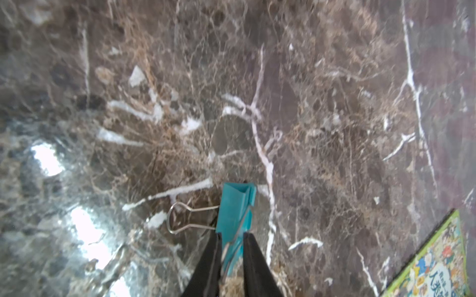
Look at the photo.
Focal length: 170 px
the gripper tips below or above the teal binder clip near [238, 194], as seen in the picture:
below
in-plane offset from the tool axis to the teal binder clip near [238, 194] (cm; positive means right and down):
0.4, -1.3
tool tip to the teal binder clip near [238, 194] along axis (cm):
2.3
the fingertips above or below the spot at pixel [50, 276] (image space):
above
